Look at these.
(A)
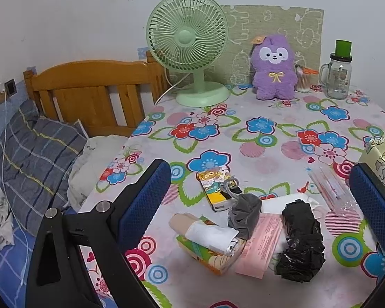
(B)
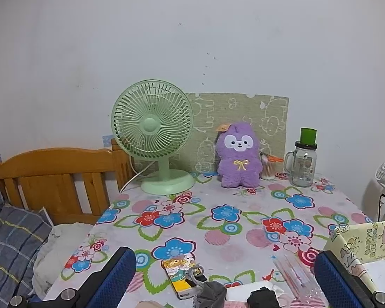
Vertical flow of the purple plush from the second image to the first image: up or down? up
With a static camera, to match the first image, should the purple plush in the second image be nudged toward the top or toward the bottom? toward the top
